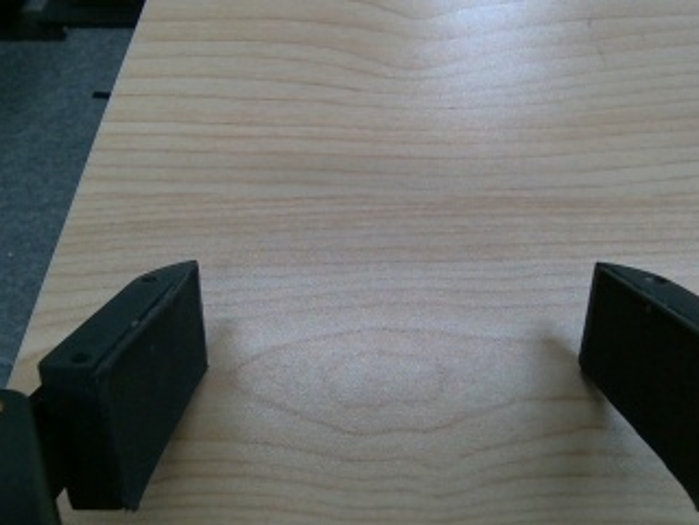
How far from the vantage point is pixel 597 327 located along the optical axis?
85 millimetres

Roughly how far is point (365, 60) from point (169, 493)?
12.7 cm

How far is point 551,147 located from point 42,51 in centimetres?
143.8

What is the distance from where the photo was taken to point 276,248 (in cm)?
11.6

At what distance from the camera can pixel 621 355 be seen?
79 mm

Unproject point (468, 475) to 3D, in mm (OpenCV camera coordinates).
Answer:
(23, 41, 91)

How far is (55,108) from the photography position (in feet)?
3.607

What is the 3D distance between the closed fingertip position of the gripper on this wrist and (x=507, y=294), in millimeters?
27

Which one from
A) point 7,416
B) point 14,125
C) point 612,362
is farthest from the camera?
point 14,125

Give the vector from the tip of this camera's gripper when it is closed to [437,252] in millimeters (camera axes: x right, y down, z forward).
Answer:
(11, -10, 1)

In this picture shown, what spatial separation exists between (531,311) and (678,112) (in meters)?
0.082

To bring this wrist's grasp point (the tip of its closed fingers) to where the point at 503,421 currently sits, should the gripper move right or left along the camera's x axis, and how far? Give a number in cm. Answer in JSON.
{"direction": "right", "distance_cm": 2.1}

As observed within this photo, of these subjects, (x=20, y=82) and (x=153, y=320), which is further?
(x=20, y=82)

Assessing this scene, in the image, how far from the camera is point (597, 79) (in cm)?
14.3

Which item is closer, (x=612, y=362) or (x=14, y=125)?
(x=612, y=362)

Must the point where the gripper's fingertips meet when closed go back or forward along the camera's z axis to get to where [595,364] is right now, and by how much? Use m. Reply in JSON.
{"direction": "back", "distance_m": 0.019}

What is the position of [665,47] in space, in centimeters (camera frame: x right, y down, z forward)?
(10.1, -6.9, 15.0)

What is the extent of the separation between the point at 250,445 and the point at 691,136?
14.2cm

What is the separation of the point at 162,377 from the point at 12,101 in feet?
4.417

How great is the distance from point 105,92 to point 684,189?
125.8 centimetres

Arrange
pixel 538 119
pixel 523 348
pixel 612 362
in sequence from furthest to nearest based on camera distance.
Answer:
1. pixel 538 119
2. pixel 523 348
3. pixel 612 362

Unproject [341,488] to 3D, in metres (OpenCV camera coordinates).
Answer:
(-0.001, 0.043, 0.090)

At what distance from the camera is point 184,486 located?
91 mm

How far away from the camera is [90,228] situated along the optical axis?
0.389 ft

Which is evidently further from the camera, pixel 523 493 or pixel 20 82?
pixel 20 82

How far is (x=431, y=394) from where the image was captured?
0.099m

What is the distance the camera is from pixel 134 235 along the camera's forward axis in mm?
118
